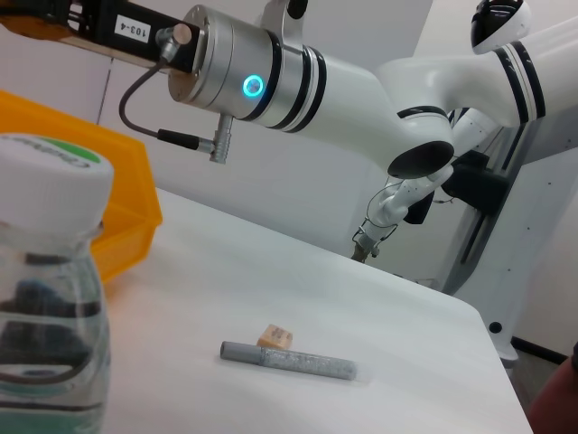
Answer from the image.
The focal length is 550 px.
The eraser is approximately 2.7 centimeters in width.
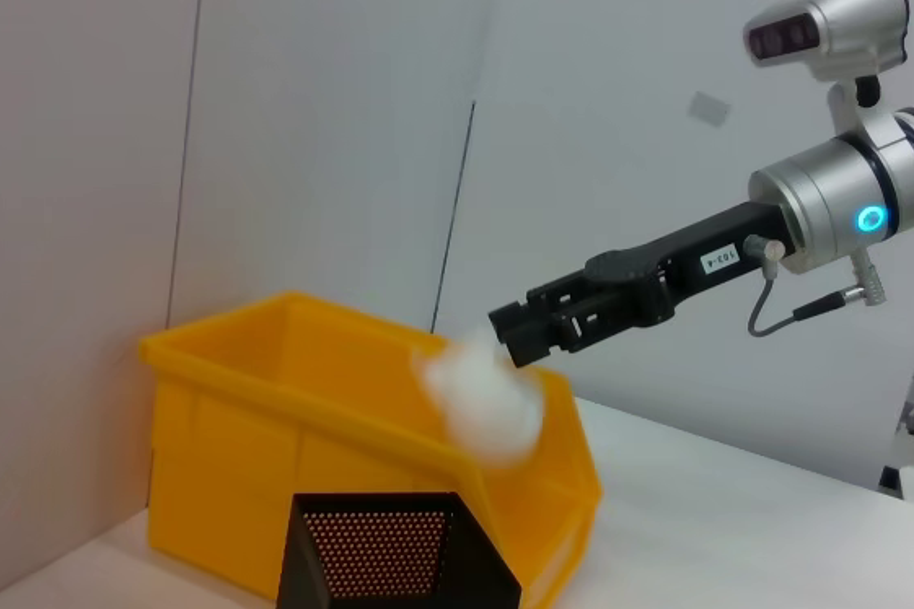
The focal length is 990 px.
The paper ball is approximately 5.5 centimeters in width.
